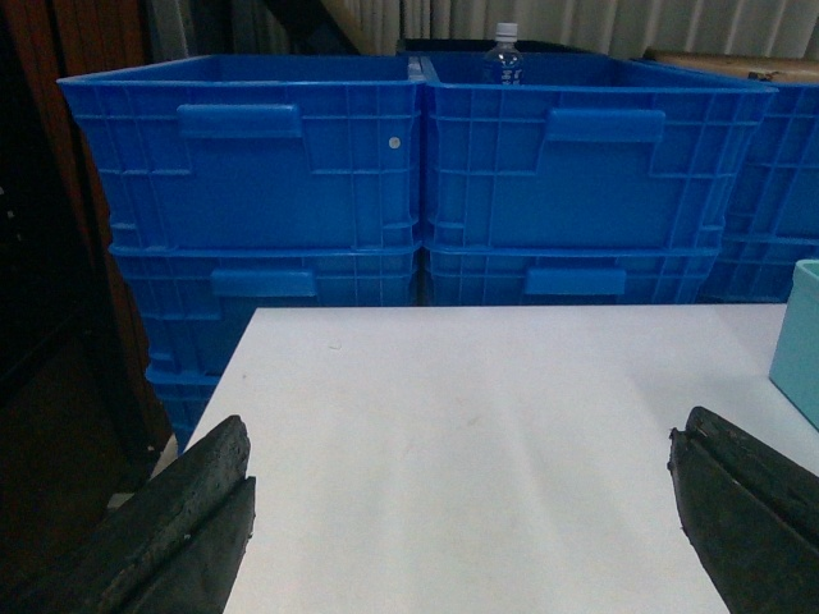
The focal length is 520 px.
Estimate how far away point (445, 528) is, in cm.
30.7
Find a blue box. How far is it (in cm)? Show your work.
Position in the image: (223, 152)
Edges: (92, 152), (419, 152)
Apparent size = 419 - 92 = 327 px
True size ≈ 29.3 cm
Depth = focal length * true size / apparent size = 520 * 29.3 / 327 = 46.6 cm
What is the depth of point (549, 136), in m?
0.459
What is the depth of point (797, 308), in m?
0.392
